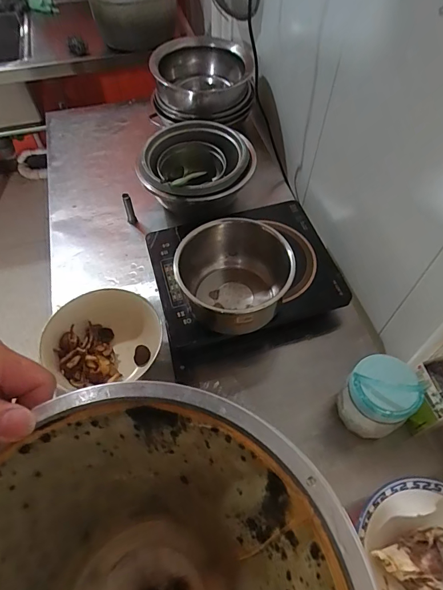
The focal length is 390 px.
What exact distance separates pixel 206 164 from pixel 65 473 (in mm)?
838

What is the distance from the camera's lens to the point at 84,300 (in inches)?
27.08

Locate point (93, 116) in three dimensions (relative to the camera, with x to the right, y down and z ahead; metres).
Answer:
(-0.353, -0.495, 1.069)

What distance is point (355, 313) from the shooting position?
768mm

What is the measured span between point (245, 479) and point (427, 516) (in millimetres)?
451

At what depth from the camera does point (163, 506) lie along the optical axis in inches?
10.15

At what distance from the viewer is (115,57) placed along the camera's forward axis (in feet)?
4.18

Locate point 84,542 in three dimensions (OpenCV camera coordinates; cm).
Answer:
(-8.6, 15.6, 24.4)

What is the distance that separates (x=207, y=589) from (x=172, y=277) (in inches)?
21.81

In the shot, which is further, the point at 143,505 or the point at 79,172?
the point at 79,172

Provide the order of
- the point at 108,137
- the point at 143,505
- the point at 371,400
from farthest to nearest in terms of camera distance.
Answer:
1. the point at 108,137
2. the point at 371,400
3. the point at 143,505

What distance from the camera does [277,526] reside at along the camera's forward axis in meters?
0.20

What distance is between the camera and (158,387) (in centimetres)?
22.0

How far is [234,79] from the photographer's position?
1125 millimetres

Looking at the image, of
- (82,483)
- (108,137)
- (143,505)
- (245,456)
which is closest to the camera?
(245,456)

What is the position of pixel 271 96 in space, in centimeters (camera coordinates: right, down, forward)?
(14.7, -58.5, 113.7)

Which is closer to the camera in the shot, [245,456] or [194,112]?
[245,456]

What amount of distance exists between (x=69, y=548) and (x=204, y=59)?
1153 mm

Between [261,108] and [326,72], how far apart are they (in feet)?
1.17

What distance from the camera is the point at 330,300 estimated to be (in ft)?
2.38

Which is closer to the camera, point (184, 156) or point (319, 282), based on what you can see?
point (319, 282)

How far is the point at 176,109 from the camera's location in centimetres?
100.1

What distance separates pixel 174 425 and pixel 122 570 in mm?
120
